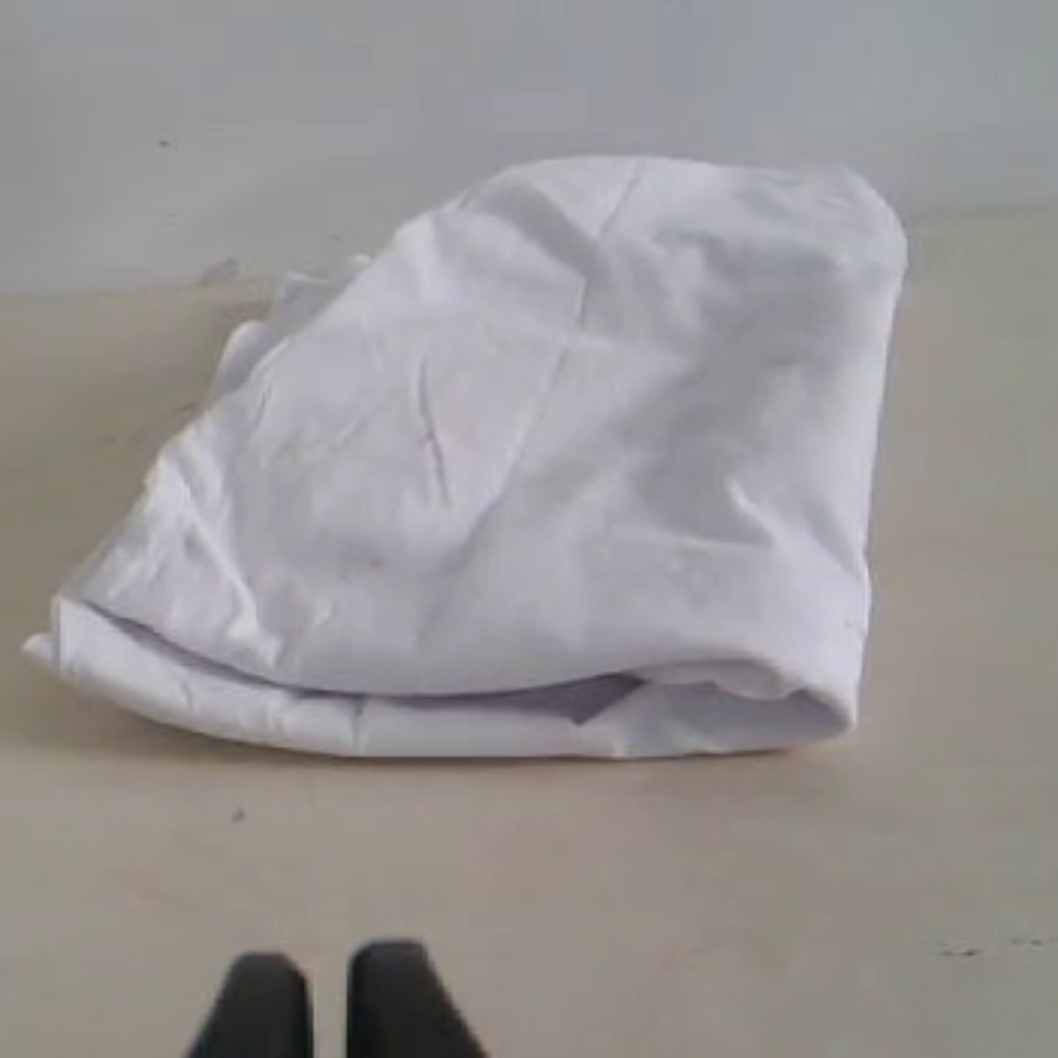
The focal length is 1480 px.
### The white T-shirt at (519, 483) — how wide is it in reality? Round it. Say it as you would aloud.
twenty-one centimetres

